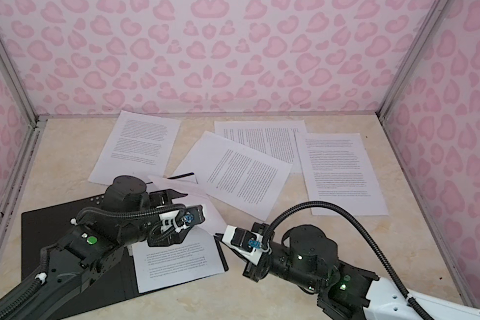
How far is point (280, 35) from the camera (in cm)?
105.3
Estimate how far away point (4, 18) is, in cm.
99.5
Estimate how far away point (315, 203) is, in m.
0.568
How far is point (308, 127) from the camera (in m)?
1.202
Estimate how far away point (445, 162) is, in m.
0.995
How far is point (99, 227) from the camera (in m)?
0.607
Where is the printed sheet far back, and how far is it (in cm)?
(288, 137), 117.5 cm
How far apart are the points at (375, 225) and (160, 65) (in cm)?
75.0
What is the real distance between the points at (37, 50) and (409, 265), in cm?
115.6
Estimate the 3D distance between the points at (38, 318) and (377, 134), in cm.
110.6
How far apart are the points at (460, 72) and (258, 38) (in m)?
0.522
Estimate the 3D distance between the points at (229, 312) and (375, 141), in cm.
72.1
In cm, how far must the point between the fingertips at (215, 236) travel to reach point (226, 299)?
21.9
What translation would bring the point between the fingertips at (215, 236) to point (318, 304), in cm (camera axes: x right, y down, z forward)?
16.0, 8.2, -12.6
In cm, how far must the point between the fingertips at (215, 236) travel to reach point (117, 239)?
22.1
